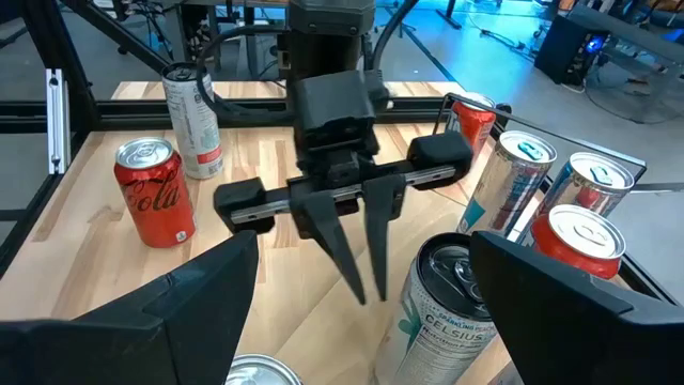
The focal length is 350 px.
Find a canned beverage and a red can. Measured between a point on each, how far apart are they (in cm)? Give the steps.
Canned beverage: at (524, 155), depth ≈ 31.2 cm
Red can: at (148, 170), depth ≈ 34.0 cm
Offset in the image plane ≈ 35.6 cm
Depth offset = 34.0 − 31.2 = 2.8 cm
Distance = √(offset in the image plane² + depth offset²) = √(35.6² + 2.8²) = 35.7 cm
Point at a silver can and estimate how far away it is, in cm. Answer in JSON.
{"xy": [258, 369], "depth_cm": 16.6}
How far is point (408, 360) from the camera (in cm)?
21.2
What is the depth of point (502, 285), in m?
0.089
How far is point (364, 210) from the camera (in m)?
0.237
